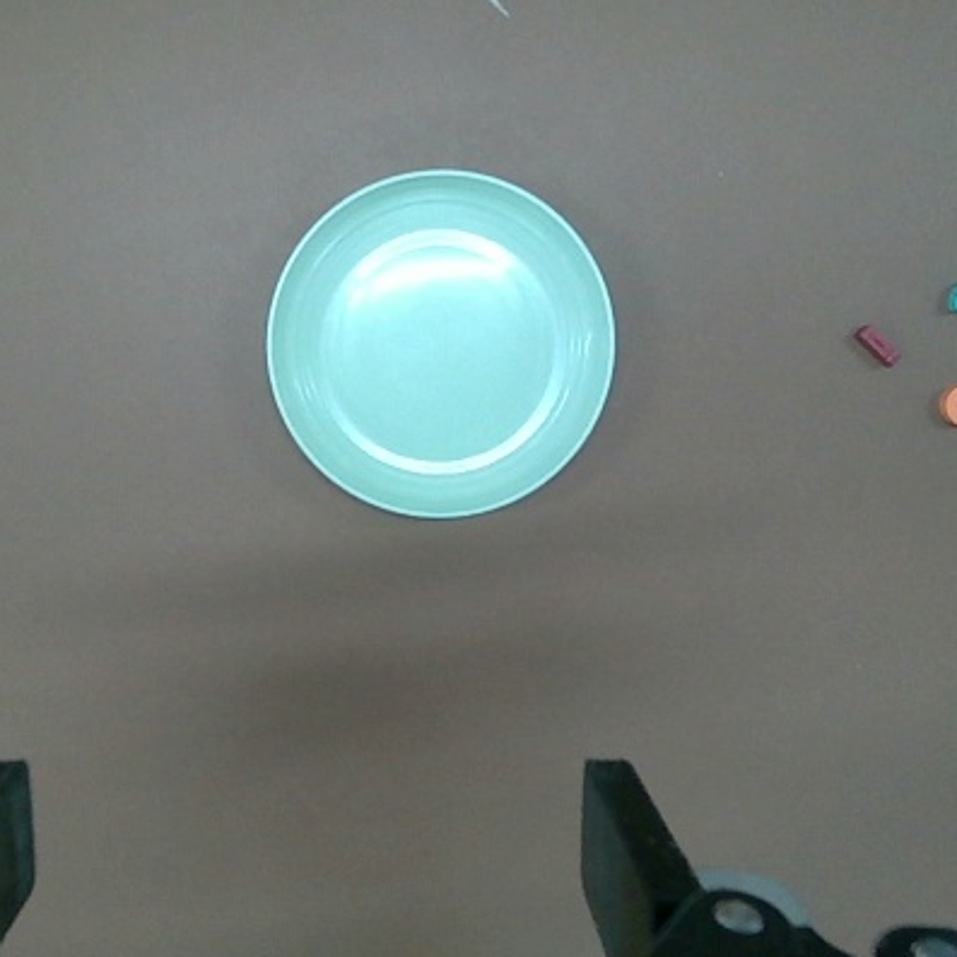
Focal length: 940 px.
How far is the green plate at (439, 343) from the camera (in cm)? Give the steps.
Actual size ≈ 19.8 cm
Edge pixels: (268, 344), (615, 344)
Size in the image = 615 − 268 = 347 px
Distance = focal length × actual size ÷ size in the image = 940 × 19.8 ÷ 347 = 53.6 cm
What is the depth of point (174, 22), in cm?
54.3
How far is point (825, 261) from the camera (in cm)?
54.9
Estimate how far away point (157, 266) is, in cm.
55.4
